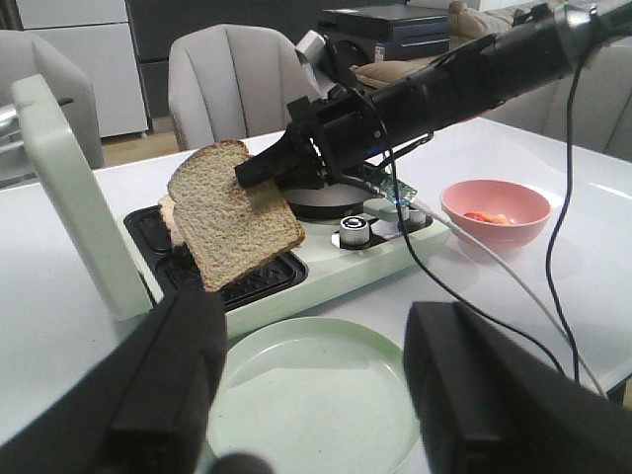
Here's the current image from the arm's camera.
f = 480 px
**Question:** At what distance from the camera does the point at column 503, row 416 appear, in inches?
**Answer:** 3.2 inches.

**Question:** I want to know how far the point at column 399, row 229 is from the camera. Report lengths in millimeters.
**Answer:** 551 millimeters.

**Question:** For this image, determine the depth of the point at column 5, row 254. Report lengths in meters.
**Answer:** 0.638 meters.

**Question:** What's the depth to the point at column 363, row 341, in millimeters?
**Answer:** 461 millimeters.

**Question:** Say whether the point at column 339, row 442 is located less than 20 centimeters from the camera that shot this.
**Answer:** No.

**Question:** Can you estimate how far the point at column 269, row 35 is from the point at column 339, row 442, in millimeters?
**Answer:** 1298 millimeters.

